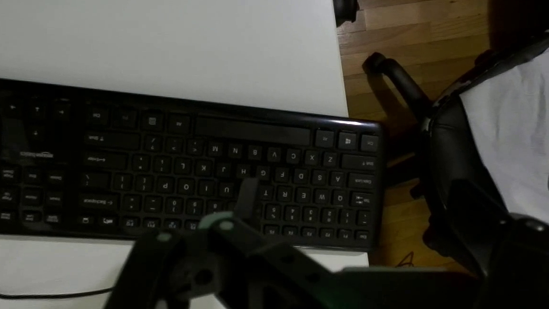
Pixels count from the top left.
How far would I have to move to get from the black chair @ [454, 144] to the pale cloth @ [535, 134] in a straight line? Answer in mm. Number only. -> 164
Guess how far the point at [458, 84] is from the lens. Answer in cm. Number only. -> 69.9
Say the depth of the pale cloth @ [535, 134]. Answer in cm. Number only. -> 67.6
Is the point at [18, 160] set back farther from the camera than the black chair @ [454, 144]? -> no
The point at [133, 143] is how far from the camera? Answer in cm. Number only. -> 32.7
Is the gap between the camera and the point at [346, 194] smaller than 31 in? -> yes
